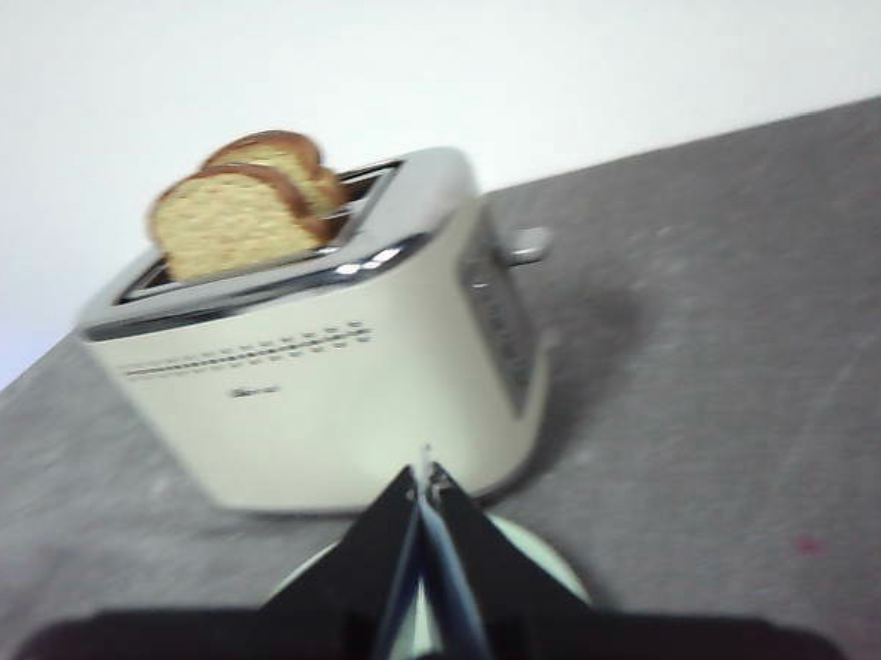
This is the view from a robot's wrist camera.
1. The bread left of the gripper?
yes
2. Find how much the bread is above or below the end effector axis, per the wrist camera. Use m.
up by 0.008 m
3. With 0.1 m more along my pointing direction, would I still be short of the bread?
yes
